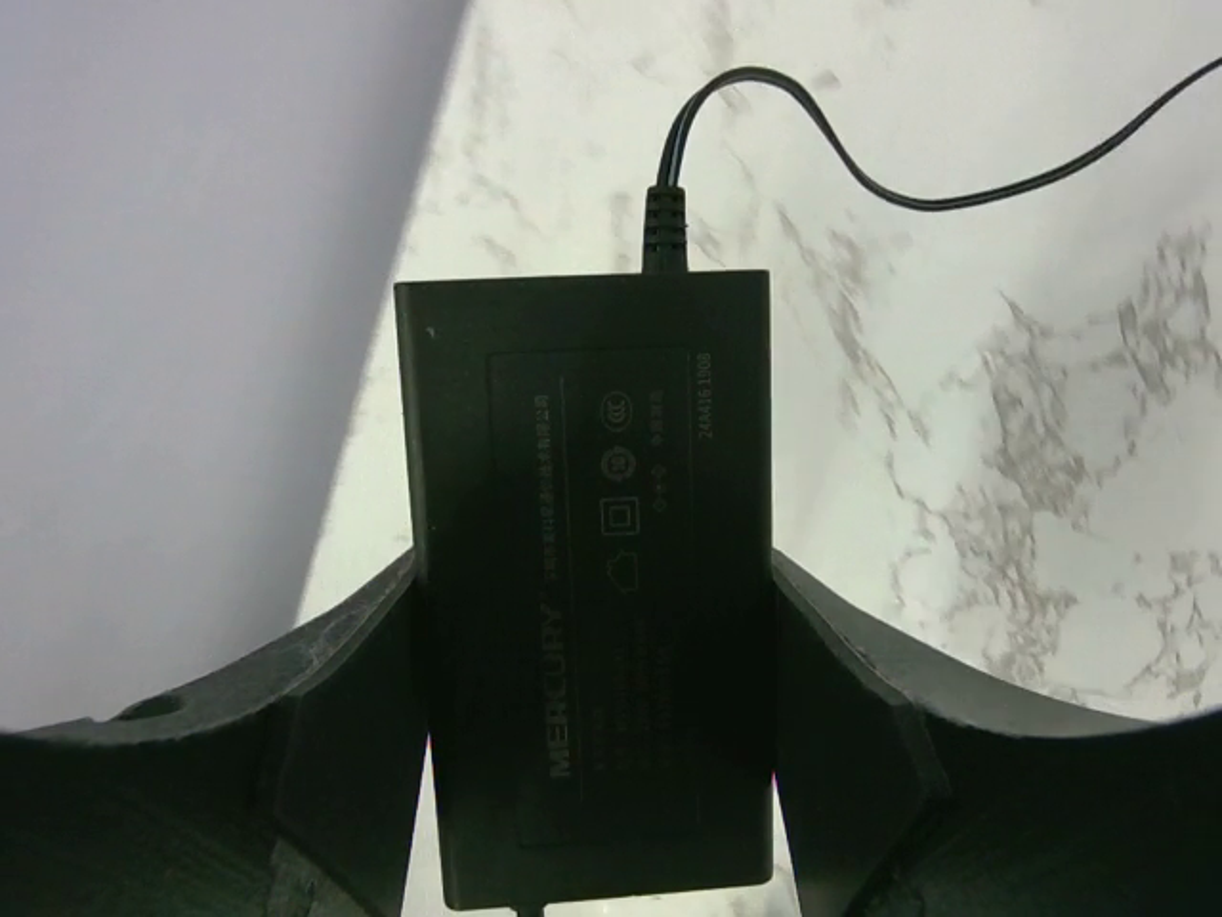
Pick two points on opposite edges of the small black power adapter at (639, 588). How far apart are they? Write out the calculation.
Actual span ≈ 5.7 cm
Edge pixels: (424, 597), (769, 584)
Apparent span = √((769 − 424)² + (597 − 584)²) = 345 px
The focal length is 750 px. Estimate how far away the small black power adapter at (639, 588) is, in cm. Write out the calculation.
Distance = focal length × actual span ÷ apparent span = 750 × 5.7 ÷ 345 = 12.4 cm
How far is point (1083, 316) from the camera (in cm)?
23.5
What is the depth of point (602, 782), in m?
0.126
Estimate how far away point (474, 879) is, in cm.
12.7
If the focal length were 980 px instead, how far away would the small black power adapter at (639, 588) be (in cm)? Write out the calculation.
Distance = focal length × actual span ÷ apparent span = 980 × 5.7 ÷ 345 = 16.2 cm
